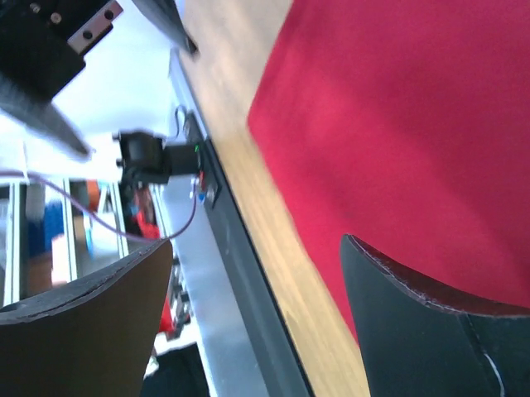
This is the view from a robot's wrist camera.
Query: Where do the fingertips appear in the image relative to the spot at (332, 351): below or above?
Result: above
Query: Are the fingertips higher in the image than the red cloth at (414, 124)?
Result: no
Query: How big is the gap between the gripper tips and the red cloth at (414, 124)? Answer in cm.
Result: 12.2 centimetres
